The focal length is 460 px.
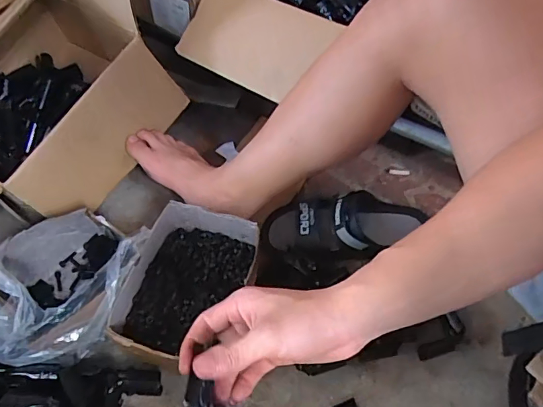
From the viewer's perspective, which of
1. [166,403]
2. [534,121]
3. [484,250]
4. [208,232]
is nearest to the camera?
[484,250]

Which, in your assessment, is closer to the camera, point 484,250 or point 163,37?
point 484,250

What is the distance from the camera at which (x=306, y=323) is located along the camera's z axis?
0.341 metres

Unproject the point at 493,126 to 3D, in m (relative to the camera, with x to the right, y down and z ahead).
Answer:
(0.200, -0.069, 0.440)

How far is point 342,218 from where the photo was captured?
0.655 meters

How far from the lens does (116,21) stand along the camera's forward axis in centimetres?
73.3

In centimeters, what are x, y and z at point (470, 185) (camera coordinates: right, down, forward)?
(15.4, -1.3, 37.4)

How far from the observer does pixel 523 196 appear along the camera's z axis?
1.133 ft

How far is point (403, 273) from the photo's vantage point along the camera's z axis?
35.6 centimetres

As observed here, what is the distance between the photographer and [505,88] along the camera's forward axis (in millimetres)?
427

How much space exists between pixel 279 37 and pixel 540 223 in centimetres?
47.6

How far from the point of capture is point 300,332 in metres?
0.339

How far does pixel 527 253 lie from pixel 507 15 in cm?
20.7

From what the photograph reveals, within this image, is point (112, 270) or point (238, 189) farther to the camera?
point (238, 189)

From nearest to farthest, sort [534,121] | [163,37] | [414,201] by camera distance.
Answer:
[534,121]
[414,201]
[163,37]

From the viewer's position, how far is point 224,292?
0.641 metres

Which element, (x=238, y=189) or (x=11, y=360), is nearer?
(x=11, y=360)

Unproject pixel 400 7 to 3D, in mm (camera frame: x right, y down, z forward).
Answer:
(119, -182, 444)

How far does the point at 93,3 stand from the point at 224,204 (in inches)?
16.30

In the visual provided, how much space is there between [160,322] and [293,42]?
451 mm

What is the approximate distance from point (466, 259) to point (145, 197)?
1.820ft

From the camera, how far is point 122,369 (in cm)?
59.4

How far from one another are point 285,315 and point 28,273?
1.612 feet
